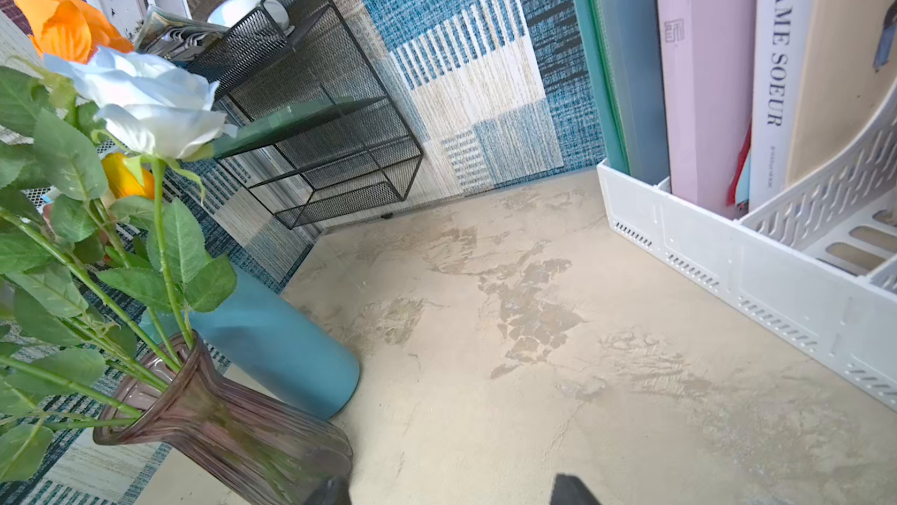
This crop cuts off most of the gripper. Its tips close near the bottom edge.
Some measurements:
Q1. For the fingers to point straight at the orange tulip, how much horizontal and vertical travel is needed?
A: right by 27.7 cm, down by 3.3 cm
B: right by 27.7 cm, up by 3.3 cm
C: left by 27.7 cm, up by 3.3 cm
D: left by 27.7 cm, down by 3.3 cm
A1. C

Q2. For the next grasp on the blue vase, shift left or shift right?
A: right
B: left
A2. B

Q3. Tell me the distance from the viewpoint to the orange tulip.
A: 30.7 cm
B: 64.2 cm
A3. A

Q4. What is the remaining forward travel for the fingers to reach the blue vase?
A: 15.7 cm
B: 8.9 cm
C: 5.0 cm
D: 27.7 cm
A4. D

